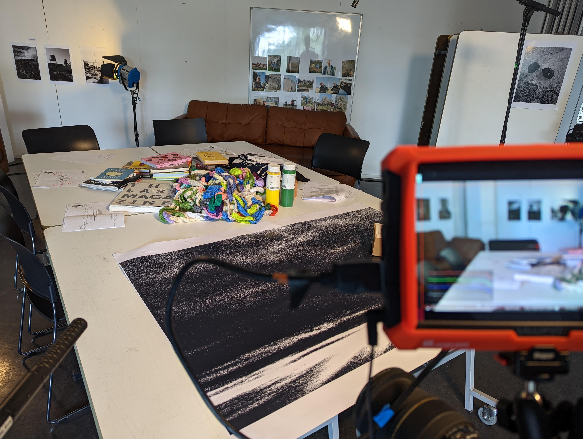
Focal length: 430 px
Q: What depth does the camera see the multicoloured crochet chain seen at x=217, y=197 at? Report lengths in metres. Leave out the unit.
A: 1.55
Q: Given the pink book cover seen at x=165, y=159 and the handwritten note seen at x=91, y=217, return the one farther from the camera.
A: pink book cover
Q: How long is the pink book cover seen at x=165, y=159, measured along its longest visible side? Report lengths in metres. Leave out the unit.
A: 0.23
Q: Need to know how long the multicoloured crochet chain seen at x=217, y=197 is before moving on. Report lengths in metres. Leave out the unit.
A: 0.42
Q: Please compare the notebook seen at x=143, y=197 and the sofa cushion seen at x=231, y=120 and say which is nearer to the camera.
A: notebook
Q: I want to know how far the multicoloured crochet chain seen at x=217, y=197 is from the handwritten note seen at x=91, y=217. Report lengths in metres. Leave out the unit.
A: 0.44
